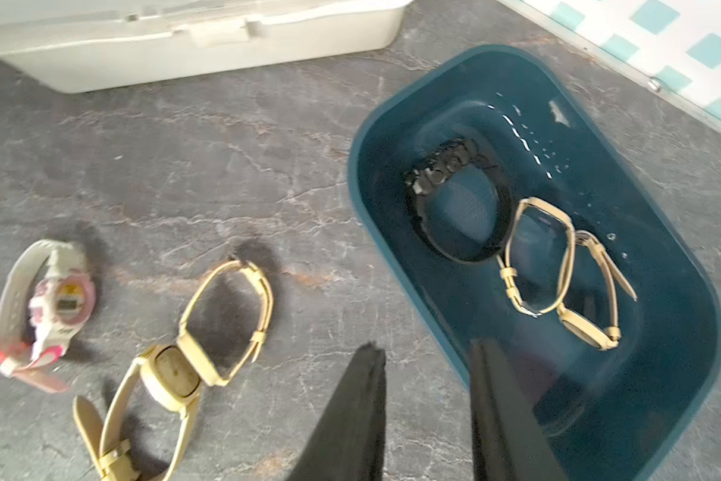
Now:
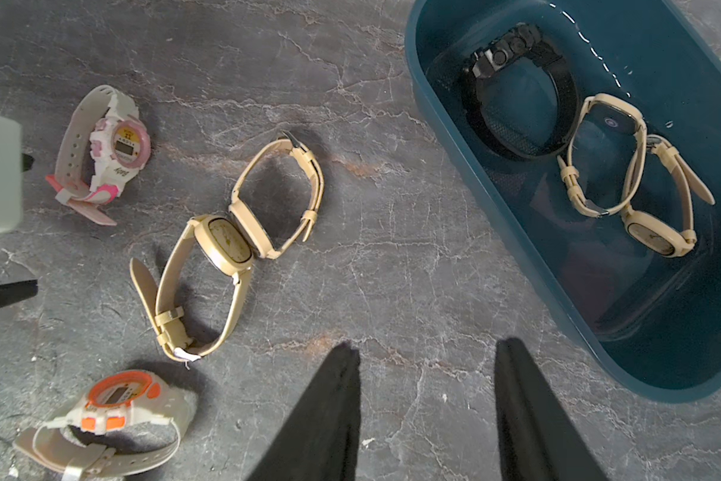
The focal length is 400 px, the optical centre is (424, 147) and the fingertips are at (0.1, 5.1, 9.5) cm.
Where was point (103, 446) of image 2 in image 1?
out of view
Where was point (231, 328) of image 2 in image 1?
[178, 462]
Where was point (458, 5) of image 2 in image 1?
[403, 117]
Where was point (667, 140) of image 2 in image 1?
[595, 236]
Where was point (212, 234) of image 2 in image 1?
[158, 370]
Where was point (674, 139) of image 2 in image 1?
[601, 235]
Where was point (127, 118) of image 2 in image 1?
[69, 274]
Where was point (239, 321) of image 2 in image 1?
[186, 451]
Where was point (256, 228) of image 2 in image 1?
[203, 361]
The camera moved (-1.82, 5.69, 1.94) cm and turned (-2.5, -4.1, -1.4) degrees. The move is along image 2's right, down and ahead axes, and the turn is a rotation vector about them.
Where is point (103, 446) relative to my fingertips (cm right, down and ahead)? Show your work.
In image 1: out of view, so can't triangulate
Depth by eye ≈ 20.6 cm
Right of the camera ≈ -16.6 cm
Down from the camera ≈ 14.4 cm
Offset = (right, down, depth) - fingertips = (-16.6, 14.4, 20.6) - (0.1, 5.1, 9.5) = (-16.7, 9.3, 11.1) cm
If I closed now, would that point be between the fingertips? no
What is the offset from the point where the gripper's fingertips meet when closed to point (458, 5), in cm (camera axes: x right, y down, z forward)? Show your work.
In image 1: (403, 117)
Lens distortion: small, but non-square pixels can throw off triangulation
Depth by eye ≈ 26.0 cm
Right of the camera ≈ 2.2 cm
Down from the camera ≈ -8.6 cm
Offset = (right, down, depth) - fingertips = (2.2, -8.6, 26.0) - (0.1, 5.1, 9.5) = (2.1, -13.7, 16.5) cm
If I closed now, would that point be between the fingertips? no
